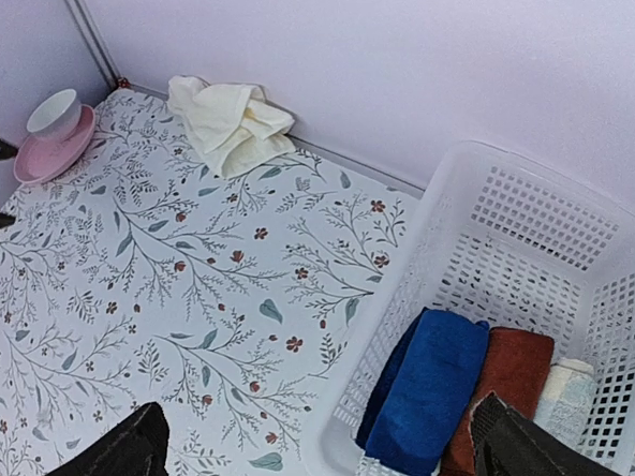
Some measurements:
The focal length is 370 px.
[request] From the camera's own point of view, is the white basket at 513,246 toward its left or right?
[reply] Right.
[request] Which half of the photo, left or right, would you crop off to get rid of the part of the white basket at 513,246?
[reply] Right.
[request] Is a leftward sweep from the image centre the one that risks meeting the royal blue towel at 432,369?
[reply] No.
